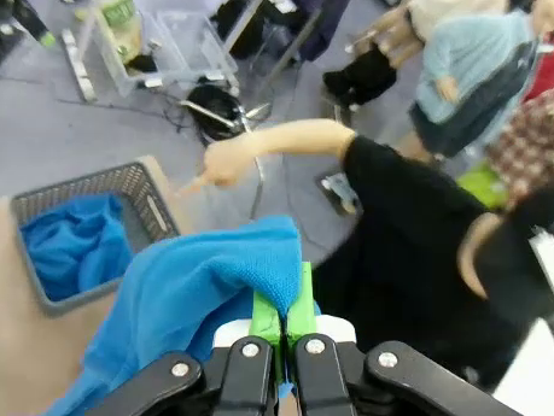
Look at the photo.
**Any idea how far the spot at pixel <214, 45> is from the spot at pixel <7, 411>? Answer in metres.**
~2.43m.

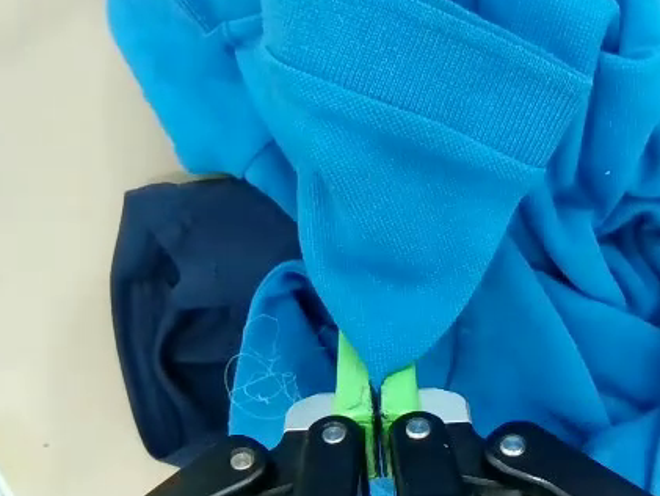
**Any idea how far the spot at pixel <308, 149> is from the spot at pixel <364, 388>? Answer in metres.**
~0.06m.

